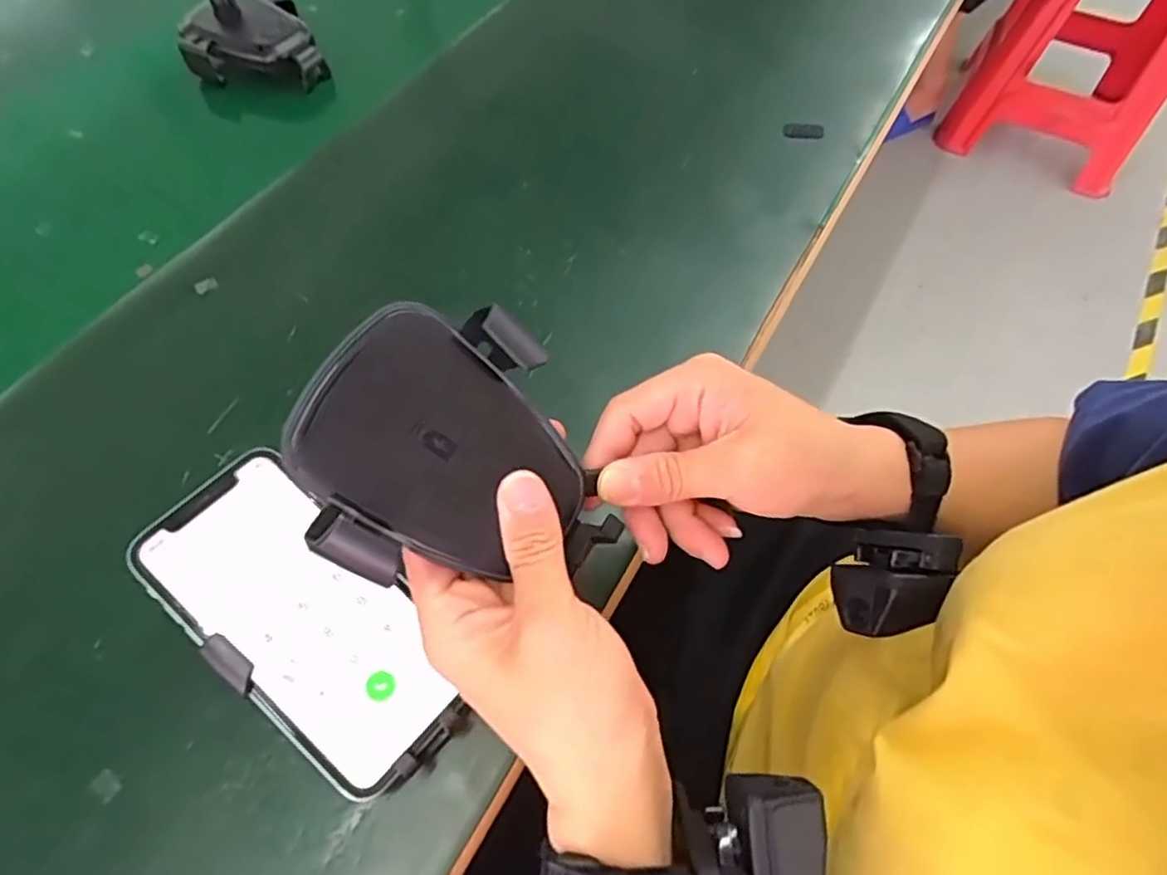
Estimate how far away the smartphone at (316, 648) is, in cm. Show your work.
Edge pixels: (186, 496), (430, 760)
Actual size across the line of sight ≈ 15.5 cm
Apparent size = √((430 − 186)² + (760 − 496)²) = 359 px
Focal length ≈ 660 px
Depth = focal length × actual size ÷ apparent size = 660 × 15.5 ÷ 359 = 28.5 cm
